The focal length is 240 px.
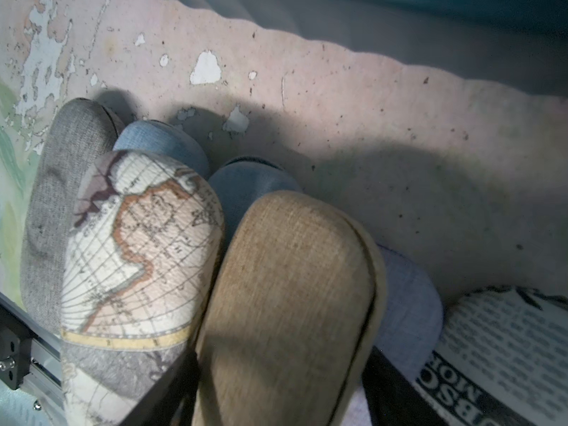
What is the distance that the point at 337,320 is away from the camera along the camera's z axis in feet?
0.238

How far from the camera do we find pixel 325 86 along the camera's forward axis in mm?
126

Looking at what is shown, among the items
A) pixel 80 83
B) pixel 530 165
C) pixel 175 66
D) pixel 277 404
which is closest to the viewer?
pixel 277 404

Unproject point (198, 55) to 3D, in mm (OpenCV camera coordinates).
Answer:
(-52, -88, 143)

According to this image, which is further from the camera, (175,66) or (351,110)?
(175,66)

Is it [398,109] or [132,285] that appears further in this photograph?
[398,109]

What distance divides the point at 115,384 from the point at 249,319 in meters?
0.070

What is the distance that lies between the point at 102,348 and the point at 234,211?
0.077 meters

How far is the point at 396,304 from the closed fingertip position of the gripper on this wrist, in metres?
0.052

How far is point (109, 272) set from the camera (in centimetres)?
8.9

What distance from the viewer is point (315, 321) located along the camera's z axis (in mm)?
74

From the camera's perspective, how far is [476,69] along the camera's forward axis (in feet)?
0.351

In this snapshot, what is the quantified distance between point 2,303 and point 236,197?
1.039ft

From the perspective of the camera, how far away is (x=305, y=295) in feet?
0.248

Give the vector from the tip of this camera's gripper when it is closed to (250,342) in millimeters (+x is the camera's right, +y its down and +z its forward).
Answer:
(-7, -12, -16)

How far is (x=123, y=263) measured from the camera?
8.8cm

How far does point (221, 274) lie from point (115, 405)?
0.243ft

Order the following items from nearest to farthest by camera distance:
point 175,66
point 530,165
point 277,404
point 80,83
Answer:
1. point 277,404
2. point 530,165
3. point 175,66
4. point 80,83

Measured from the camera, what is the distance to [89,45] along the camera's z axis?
0.166m

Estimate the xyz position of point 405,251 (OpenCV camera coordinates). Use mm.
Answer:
(60, 18, 123)

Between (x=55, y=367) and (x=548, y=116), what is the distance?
0.399 metres

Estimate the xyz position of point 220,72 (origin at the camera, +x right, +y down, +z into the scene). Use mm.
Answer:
(-38, -77, 140)

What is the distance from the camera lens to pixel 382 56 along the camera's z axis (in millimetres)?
118

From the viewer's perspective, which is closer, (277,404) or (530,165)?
(277,404)

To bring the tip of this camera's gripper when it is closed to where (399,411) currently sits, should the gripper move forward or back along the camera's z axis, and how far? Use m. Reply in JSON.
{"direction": "back", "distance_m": 0.027}

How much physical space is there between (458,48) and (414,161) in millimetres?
45

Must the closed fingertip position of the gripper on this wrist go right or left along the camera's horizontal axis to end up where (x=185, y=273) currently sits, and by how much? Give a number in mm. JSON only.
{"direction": "left", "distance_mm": 33}
